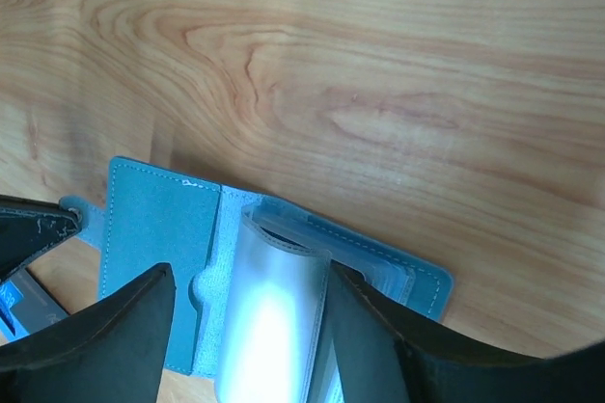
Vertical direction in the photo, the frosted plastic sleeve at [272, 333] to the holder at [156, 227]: up.
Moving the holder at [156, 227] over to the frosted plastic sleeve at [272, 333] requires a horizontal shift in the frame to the right.
